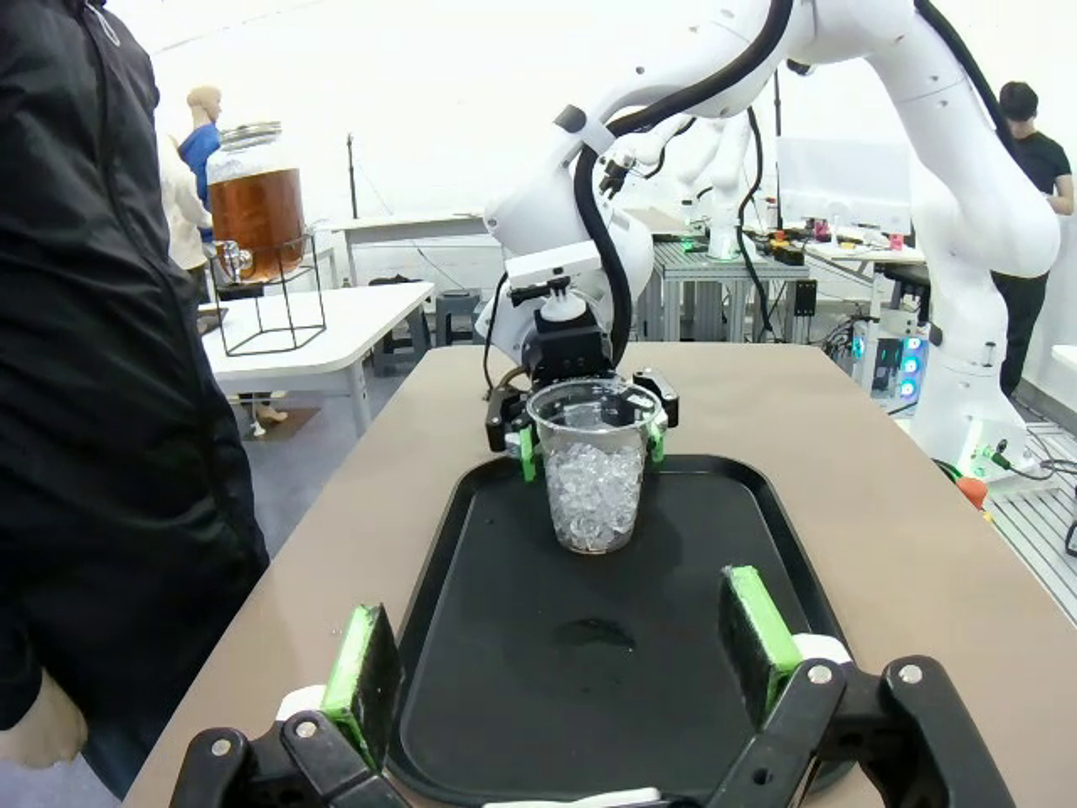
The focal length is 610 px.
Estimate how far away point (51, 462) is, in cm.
29.9
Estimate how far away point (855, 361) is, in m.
2.442
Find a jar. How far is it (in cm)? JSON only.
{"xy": [253, 175], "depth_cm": 82.6}
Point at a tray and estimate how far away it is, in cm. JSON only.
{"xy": [569, 677], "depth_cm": 32.7}
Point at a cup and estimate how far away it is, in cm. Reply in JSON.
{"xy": [584, 445], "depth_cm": 39.6}
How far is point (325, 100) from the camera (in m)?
3.236
